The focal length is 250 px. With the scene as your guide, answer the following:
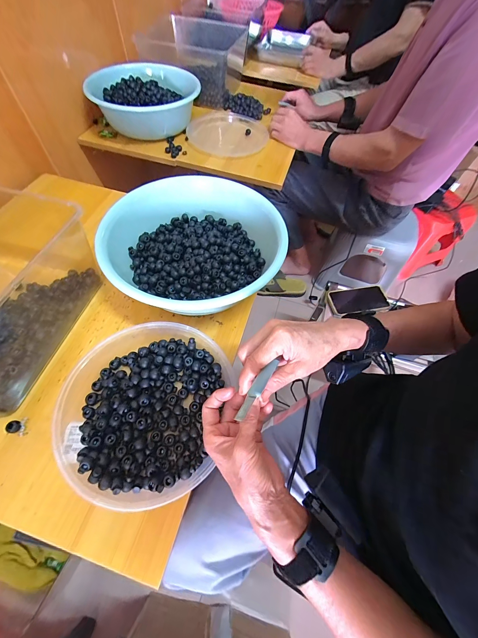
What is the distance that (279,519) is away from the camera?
23.6cm

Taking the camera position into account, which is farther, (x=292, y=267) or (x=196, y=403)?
(x=292, y=267)

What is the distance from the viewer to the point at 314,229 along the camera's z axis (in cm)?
120.8

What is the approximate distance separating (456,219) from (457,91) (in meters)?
0.619

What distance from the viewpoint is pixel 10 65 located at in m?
0.514

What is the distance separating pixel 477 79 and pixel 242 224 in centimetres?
51.3

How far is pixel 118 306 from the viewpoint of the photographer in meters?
0.450

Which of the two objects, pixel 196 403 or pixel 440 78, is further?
pixel 440 78

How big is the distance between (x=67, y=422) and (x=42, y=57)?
85.1 centimetres

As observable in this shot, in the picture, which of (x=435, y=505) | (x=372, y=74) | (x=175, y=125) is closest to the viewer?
(x=435, y=505)

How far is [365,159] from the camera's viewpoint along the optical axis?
0.647 metres

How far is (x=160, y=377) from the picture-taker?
1.218 ft

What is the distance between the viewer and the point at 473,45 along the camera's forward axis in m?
0.468

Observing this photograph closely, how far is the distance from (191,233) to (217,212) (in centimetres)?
9.1

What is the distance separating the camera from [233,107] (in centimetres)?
81.5

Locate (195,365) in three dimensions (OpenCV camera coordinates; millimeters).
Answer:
(-64, 68, 376)

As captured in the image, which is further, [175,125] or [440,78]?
[175,125]

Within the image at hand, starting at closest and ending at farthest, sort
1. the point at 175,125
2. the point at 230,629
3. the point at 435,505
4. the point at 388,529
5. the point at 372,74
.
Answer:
the point at 435,505 → the point at 388,529 → the point at 230,629 → the point at 175,125 → the point at 372,74

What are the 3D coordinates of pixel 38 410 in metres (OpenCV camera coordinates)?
(-0.280, 0.127, 0.356)

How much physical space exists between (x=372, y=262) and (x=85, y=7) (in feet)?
3.880

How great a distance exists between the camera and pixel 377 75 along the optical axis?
39.39 inches

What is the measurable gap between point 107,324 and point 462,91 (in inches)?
31.46

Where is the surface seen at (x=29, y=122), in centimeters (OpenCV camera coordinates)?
(-47.6, -44.6, 57.9)
